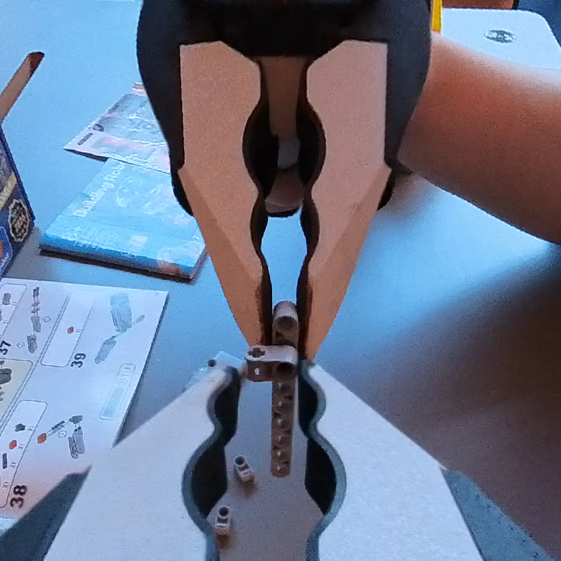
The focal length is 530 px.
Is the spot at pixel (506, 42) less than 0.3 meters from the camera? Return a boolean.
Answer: False
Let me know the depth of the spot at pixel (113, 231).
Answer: 0.432 meters.
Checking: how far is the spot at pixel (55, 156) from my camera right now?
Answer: 0.520 meters.
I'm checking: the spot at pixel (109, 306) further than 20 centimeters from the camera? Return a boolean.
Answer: True
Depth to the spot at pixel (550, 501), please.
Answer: 0.273 meters.
